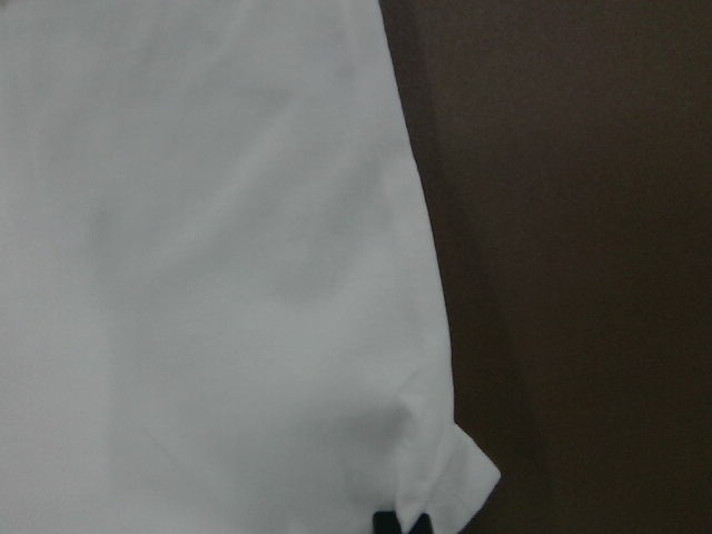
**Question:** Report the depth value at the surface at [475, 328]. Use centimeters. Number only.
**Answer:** 16.5

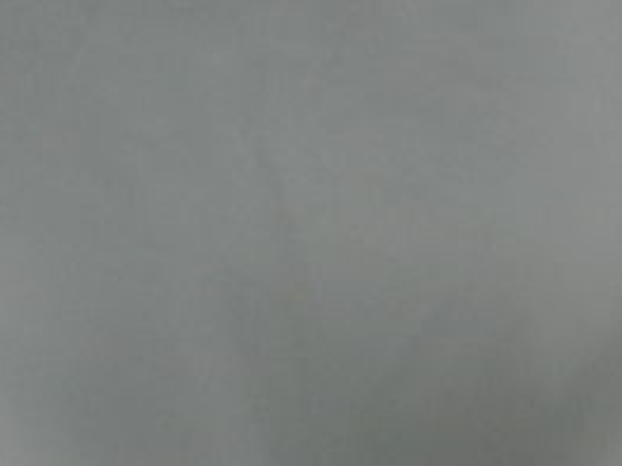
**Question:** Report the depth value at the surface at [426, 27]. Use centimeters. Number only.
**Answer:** 18.6

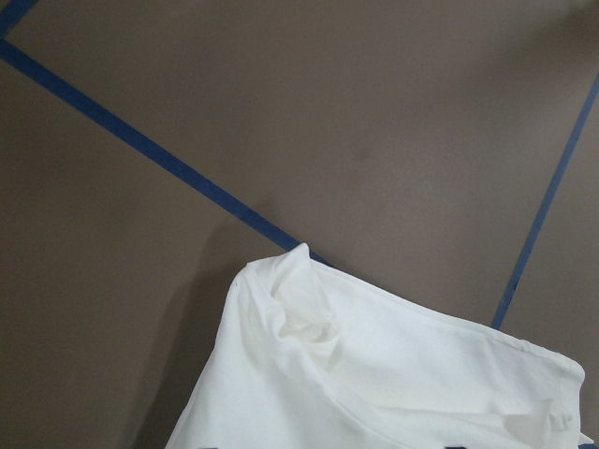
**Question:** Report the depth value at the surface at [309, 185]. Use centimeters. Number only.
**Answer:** 30.4

